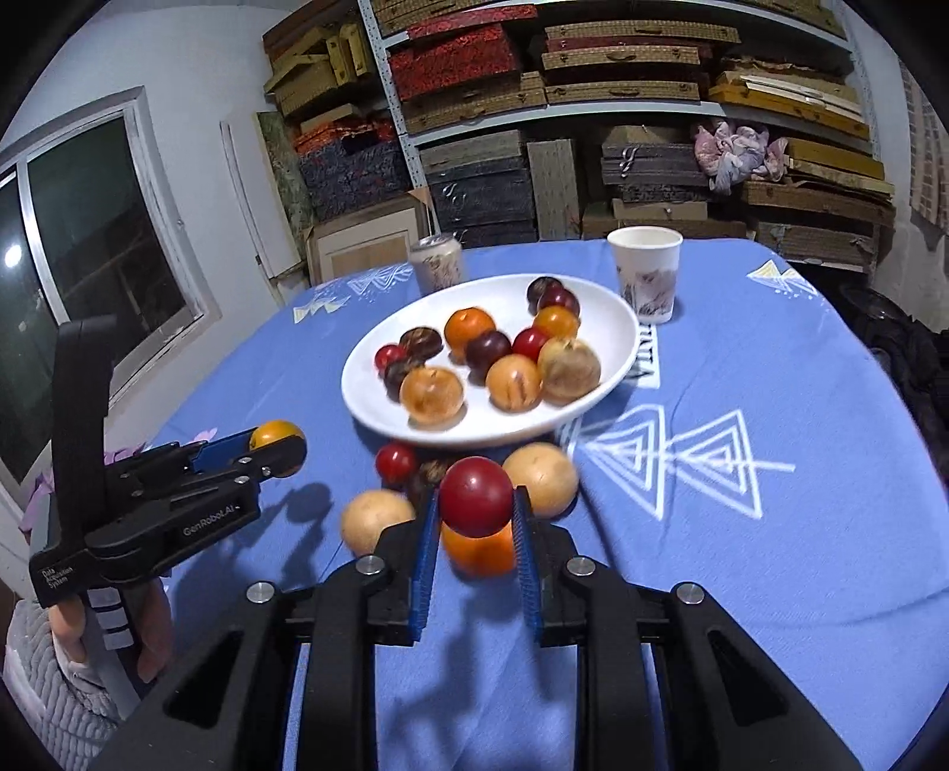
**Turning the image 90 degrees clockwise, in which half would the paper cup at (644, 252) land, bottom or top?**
bottom

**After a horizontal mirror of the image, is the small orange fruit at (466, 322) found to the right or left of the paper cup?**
right

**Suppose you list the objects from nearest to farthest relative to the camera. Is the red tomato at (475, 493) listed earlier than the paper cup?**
yes

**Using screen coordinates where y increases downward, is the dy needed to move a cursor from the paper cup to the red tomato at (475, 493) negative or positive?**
positive

